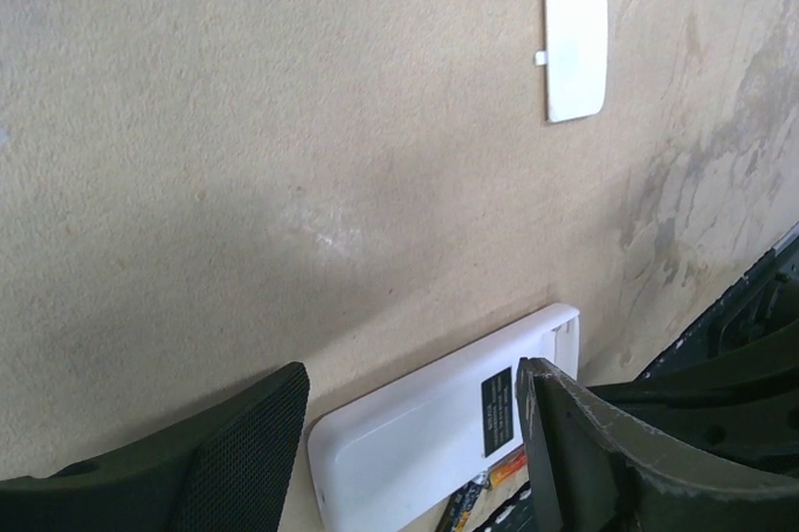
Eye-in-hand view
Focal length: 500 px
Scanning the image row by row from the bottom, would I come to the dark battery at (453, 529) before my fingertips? Yes
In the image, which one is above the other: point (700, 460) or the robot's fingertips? The robot's fingertips
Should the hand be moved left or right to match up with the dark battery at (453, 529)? Right!
